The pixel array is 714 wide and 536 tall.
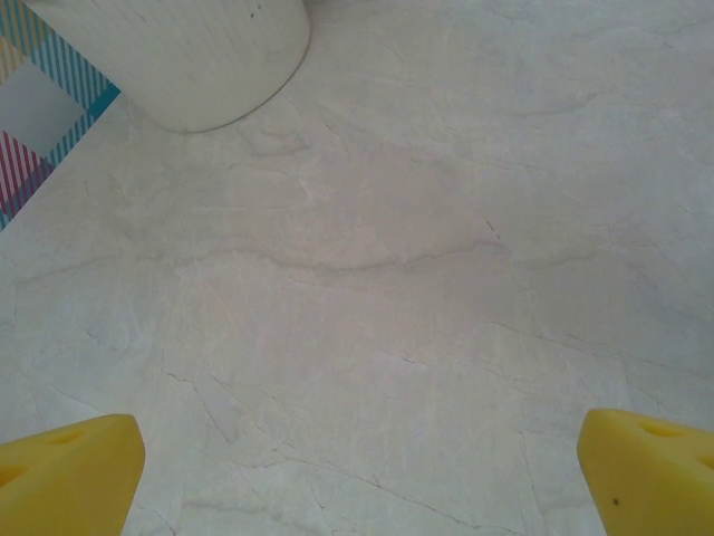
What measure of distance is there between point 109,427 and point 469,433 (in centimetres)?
22.9

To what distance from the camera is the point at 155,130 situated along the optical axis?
0.506 metres

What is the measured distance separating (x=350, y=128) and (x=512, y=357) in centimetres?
25.0

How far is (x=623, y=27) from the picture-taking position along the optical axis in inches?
14.22

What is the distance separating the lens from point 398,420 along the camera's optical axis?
0.929 feet

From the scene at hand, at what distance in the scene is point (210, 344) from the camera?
0.354 meters

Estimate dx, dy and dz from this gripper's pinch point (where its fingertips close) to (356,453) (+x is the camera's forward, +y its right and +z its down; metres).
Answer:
(0.190, 0.002, 0.084)

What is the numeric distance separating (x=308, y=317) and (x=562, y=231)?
193 millimetres

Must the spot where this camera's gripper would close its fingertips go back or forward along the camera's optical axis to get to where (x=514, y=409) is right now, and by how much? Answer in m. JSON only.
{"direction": "forward", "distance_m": 0.172}

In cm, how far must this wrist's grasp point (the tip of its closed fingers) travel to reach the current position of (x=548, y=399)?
20.9

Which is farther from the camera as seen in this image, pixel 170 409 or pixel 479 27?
pixel 479 27

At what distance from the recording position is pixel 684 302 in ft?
0.854

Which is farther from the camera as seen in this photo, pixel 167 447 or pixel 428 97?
pixel 428 97

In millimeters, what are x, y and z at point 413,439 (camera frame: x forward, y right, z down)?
(275, 39, 107)

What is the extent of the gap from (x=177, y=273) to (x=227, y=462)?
0.176 m

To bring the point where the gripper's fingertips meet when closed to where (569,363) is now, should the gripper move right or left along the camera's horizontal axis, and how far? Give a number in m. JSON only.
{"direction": "right", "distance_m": 0.131}

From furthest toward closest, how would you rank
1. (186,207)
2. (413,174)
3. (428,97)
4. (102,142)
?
(102,142) → (186,207) → (428,97) → (413,174)

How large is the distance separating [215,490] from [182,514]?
0.029m

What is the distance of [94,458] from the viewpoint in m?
0.078

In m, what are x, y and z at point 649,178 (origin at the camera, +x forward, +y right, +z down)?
(0.299, 0.205, -0.063)

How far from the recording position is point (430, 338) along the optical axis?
11.80 inches

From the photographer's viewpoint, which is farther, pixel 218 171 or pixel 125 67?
pixel 218 171

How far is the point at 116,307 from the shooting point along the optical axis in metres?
0.405

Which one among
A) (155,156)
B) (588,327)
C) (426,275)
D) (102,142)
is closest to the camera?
(588,327)

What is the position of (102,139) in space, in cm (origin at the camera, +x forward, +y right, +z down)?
(53.4, -30.7, -16.0)

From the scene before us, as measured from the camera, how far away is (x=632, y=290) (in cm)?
27.2

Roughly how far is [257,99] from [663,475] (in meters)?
0.463
